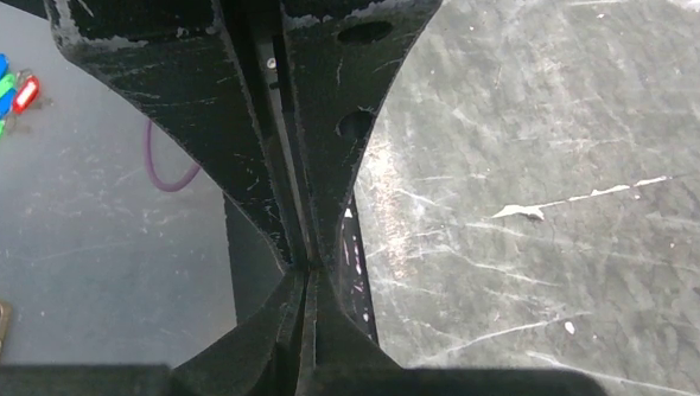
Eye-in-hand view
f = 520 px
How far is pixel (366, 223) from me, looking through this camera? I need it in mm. 411 millimetres
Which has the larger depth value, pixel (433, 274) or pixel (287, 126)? pixel (433, 274)
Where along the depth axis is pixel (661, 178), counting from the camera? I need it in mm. 343 millimetres
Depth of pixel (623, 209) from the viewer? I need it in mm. 348 millimetres
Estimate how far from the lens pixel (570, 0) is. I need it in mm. 387 millimetres
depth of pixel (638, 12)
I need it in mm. 368 millimetres
